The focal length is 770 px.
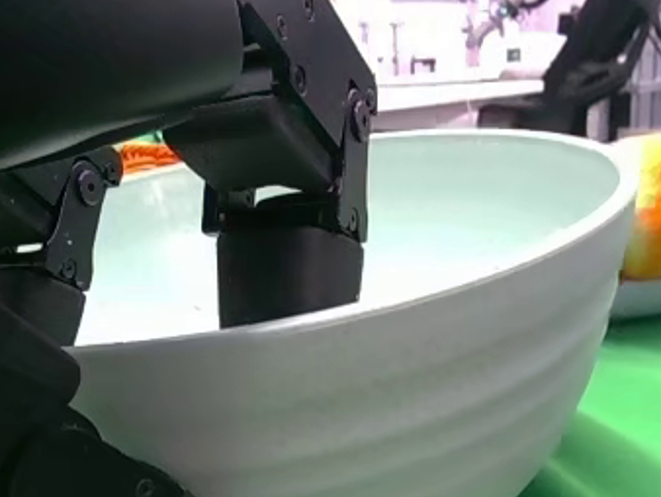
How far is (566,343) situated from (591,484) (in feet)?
0.40

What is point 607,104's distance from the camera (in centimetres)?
264.2

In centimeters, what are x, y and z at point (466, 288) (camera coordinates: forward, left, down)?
(10.4, -1.8, 0.5)

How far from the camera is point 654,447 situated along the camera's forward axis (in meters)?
0.26

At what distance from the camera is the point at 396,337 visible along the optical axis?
10.2cm

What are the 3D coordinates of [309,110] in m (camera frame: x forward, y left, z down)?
(0.108, 0.003, -0.019)

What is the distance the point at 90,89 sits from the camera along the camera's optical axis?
2.42 inches

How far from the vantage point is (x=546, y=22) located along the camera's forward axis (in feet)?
9.60

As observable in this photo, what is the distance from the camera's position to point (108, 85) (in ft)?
0.20

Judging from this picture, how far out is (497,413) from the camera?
0.12m

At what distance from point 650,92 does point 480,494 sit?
113.00 inches

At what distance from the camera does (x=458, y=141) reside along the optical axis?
0.767 ft

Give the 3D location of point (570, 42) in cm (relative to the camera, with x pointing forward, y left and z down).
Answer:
(205.5, -60.5, -52.2)

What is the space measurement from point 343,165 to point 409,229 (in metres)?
0.12

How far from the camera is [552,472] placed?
0.748 feet
